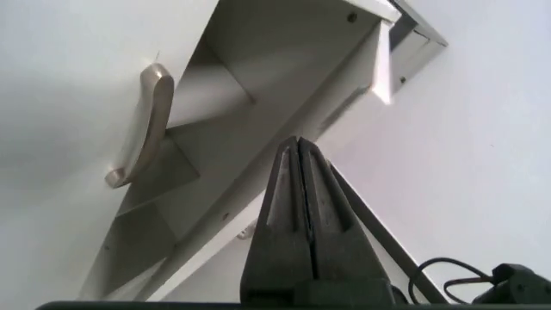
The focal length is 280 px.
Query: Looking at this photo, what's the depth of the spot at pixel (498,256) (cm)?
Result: approx. 80.9 centimetres
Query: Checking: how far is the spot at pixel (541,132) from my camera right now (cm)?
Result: approx. 68.5 centimetres
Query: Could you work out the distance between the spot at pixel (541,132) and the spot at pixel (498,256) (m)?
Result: approx. 0.375 metres
